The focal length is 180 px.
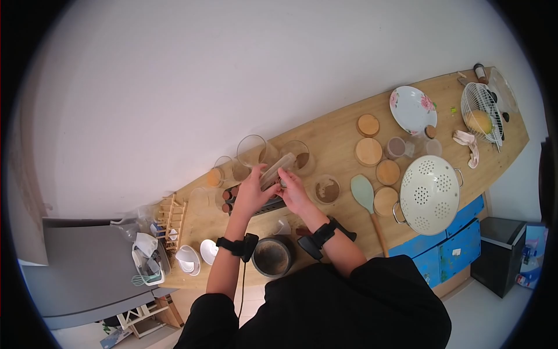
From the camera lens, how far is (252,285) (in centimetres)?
63.1

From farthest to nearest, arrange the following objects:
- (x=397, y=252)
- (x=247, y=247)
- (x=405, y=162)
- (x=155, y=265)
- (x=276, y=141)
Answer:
(x=397, y=252) → (x=155, y=265) → (x=276, y=141) → (x=405, y=162) → (x=247, y=247)

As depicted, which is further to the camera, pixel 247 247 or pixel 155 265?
pixel 155 265

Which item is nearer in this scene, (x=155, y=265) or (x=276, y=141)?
(x=276, y=141)

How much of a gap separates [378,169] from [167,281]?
1.272 m

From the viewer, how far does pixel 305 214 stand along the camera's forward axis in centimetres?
41.2

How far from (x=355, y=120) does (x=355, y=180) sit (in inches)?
8.49

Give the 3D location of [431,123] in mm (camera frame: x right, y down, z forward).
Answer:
(556, -221, 453)

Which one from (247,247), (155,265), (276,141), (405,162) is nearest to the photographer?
(247,247)

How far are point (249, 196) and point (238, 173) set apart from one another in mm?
329

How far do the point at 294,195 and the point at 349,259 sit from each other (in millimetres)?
195

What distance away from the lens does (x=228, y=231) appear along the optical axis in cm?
36.9

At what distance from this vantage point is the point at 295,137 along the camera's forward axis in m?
0.629

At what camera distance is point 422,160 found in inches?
16.04

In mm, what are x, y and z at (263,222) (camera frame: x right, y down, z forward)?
(-66, 148, 650)

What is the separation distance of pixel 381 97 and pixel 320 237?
1.823 feet

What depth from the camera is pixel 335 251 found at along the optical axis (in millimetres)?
360

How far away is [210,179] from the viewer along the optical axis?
71.0 cm

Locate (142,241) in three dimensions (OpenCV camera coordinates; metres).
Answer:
(-0.766, 0.321, 0.728)

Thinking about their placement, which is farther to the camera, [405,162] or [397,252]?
[397,252]

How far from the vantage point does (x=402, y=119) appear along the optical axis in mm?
508

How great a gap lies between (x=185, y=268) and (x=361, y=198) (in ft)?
2.621

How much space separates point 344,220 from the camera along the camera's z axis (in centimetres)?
55.5
